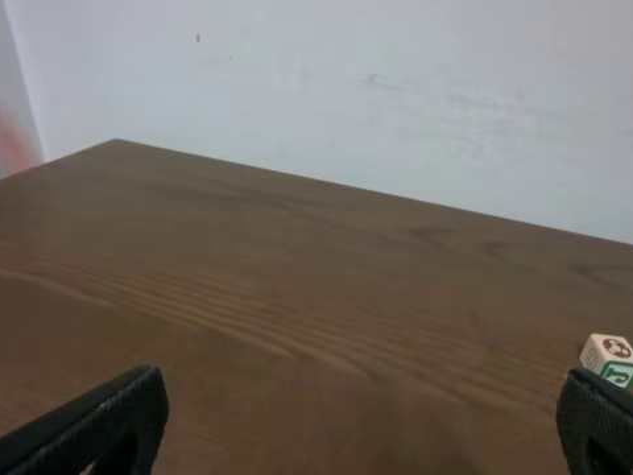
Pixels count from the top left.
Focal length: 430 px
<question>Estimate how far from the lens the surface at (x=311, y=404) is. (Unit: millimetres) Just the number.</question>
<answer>301</answer>
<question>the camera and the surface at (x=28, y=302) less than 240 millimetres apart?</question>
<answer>No.</answer>
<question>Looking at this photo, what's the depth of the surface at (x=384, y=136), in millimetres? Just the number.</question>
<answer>620</answer>
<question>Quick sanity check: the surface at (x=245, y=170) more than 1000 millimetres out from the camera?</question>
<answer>No.</answer>
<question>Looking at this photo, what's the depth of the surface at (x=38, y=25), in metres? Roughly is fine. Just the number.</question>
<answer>0.74</answer>
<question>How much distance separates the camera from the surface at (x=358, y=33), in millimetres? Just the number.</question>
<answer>573</answer>
